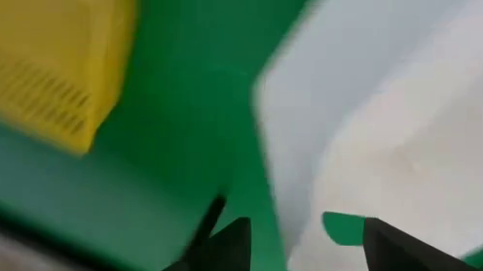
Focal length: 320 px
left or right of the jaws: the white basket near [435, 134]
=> right
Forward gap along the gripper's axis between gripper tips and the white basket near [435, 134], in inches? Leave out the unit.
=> 5.1
